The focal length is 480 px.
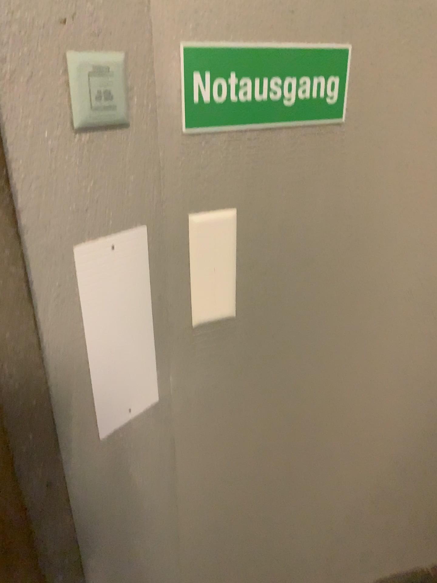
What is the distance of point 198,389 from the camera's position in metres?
0.94

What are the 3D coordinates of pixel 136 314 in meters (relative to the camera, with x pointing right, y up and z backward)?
(-0.13, -0.05, -0.78)

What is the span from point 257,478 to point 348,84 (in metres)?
0.87

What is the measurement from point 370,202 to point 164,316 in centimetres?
46

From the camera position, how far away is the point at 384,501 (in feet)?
4.60

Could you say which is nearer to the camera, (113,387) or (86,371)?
(86,371)

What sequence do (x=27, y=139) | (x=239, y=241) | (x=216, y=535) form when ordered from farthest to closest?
(x=216, y=535), (x=239, y=241), (x=27, y=139)

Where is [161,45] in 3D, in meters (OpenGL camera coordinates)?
(-0.08, 0.33, -0.66)

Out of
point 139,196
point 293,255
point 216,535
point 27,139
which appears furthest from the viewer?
point 216,535

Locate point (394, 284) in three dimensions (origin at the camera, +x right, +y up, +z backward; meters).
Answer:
(0.38, 0.00, -1.06)

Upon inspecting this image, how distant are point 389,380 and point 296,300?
39cm

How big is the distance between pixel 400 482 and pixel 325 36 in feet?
3.93

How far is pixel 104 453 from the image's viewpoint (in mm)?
820

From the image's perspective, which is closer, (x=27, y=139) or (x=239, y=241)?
(x=27, y=139)

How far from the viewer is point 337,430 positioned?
1.19 metres

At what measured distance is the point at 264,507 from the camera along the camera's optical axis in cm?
119

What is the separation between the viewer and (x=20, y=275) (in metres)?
0.59

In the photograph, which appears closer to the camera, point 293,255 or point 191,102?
point 191,102

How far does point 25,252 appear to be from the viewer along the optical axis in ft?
1.94

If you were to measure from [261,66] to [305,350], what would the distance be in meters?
0.57

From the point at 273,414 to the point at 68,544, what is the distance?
1.59 feet

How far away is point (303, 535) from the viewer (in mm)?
1326

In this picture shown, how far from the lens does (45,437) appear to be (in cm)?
66
